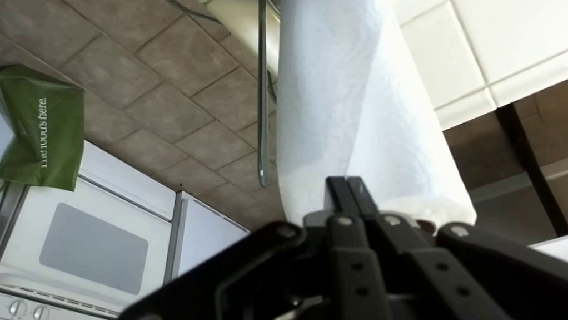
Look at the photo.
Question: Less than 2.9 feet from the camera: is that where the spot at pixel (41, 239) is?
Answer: No.

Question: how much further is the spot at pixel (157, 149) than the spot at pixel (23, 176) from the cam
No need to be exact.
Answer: 2 feet.

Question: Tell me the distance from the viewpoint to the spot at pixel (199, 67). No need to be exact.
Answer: 5 feet.

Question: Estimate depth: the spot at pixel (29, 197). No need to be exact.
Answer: 5 feet.

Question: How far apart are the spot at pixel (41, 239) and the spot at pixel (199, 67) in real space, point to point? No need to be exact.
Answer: 3 feet.

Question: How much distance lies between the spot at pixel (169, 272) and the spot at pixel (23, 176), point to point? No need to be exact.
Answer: 3 feet.

